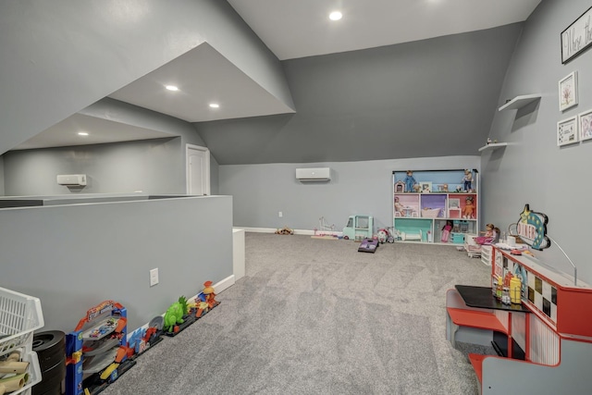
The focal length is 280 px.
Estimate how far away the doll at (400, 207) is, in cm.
532.0
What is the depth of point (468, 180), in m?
4.836
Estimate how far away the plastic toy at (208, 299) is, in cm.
243.6
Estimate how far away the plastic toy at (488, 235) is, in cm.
397.9
